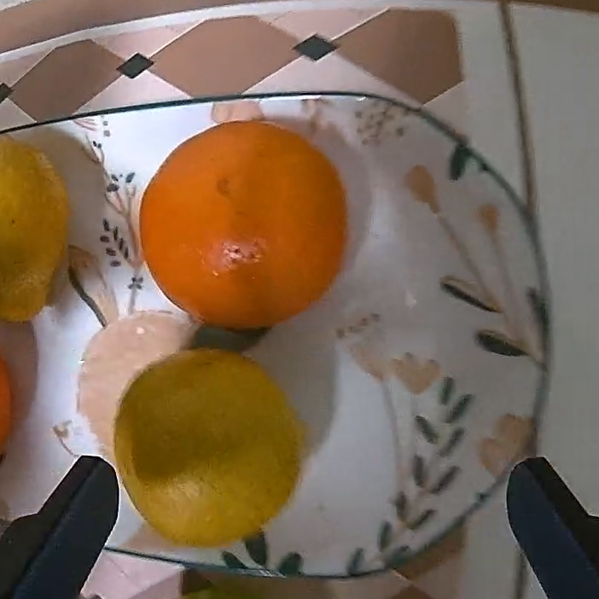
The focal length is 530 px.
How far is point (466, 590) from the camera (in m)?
0.169
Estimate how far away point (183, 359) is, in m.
0.145
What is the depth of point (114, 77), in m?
0.214
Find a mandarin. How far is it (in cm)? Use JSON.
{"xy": [245, 209], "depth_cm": 13.6}
